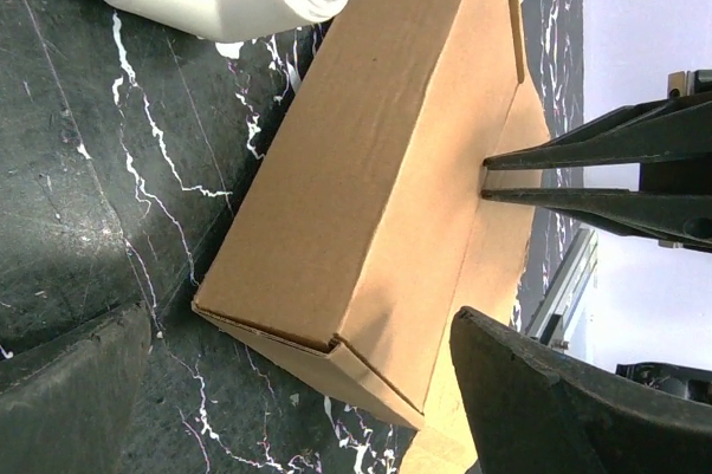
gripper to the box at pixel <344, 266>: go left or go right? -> right
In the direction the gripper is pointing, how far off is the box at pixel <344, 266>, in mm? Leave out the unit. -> 7
